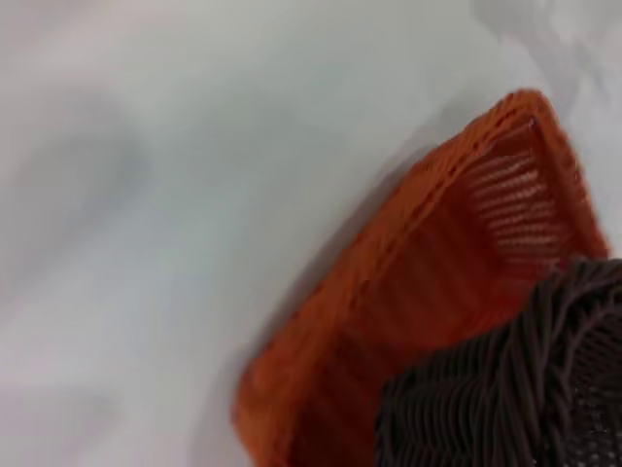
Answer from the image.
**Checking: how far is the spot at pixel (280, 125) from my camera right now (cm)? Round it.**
37 cm.

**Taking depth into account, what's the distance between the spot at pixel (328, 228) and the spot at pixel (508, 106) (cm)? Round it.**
14 cm.

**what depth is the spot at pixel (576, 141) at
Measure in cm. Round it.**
58 cm.

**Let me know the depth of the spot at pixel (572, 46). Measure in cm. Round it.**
57 cm.

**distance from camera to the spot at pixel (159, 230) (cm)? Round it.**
32 cm.

